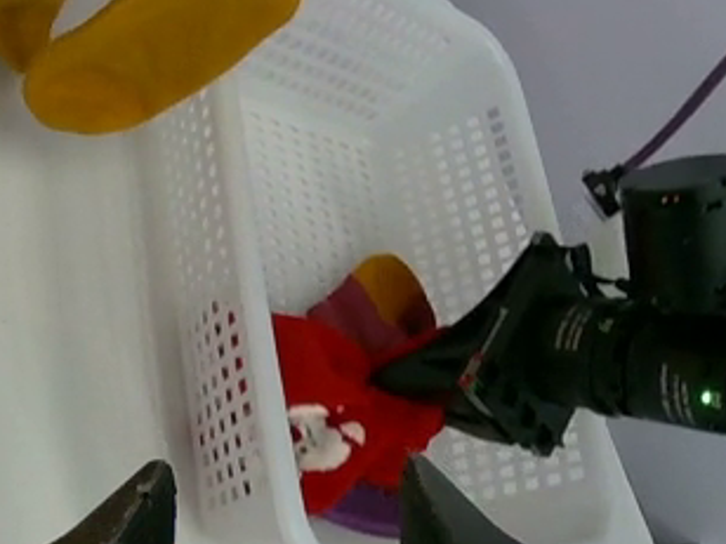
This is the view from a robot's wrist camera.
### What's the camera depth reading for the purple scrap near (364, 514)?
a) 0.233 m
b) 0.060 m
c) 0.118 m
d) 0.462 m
d

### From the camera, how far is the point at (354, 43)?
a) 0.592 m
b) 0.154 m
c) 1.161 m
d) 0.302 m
a

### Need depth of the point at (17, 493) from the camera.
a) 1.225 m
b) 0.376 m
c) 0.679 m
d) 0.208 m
b

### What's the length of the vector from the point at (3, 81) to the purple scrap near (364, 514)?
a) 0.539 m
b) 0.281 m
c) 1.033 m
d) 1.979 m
b

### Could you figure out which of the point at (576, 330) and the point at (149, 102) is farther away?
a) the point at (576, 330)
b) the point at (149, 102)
a

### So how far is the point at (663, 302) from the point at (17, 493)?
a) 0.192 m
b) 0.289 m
b

